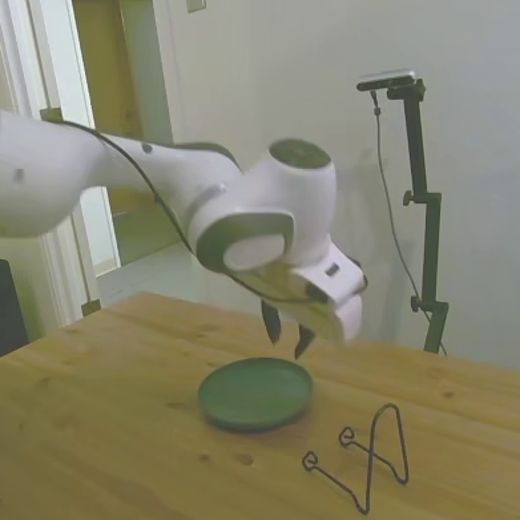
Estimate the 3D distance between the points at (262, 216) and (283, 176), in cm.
4.7
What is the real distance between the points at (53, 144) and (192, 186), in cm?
17.5
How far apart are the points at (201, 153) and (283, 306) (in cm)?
23.8
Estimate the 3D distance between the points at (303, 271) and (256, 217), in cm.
11.6
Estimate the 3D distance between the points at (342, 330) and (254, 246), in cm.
17.6
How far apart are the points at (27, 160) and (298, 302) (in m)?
0.394
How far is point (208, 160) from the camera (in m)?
0.603
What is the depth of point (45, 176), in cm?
42.9
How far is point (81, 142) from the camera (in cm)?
49.4
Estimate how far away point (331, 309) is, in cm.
62.6
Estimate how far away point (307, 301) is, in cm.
66.8
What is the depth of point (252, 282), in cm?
73.0
